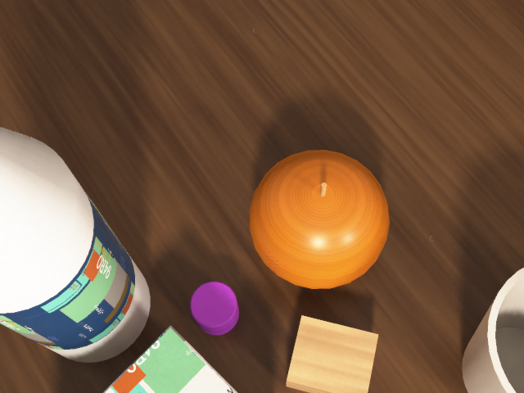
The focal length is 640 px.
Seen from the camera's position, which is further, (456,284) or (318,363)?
(456,284)

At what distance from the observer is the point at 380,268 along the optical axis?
349 mm

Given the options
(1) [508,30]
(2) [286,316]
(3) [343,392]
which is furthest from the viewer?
(1) [508,30]

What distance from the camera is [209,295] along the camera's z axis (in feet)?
1.058

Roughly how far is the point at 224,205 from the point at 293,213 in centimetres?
7.8

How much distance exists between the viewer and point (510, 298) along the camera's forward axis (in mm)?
286

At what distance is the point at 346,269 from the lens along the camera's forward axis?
302 millimetres

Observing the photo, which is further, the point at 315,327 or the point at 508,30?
the point at 508,30

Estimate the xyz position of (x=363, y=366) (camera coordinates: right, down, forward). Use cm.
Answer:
(4.8, 8.0, 30.4)

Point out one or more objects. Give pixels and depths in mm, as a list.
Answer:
- cylinder (214, 308): 320 mm

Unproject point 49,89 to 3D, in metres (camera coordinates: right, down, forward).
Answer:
(-0.132, -0.066, 0.398)

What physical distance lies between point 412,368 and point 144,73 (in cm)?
23.5

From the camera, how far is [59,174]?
0.214 meters

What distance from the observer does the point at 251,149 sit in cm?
37.9

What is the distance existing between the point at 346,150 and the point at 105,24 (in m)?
0.177

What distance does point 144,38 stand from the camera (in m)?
0.412

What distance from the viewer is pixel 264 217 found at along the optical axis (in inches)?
11.99

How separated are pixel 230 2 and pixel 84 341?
241 mm
